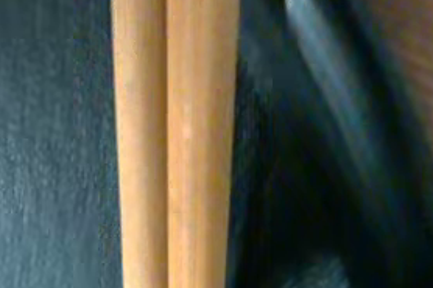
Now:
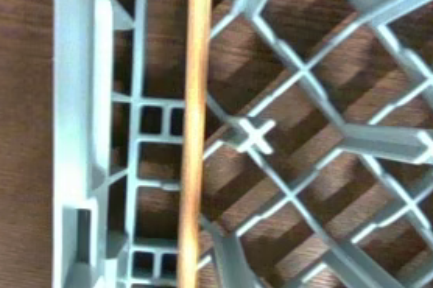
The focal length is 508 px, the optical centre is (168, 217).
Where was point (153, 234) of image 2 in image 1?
out of view
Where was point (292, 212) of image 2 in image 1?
out of view
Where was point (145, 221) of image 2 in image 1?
out of view
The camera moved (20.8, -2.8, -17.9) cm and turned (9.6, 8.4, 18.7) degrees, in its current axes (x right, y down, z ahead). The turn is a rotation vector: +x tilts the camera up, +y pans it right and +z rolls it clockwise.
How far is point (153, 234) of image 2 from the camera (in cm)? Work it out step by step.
Match in image 1: out of view, so can't triangulate
Depth: about 24.6 cm
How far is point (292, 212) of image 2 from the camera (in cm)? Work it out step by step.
Match in image 1: out of view, so can't triangulate
Depth: about 24.0 cm
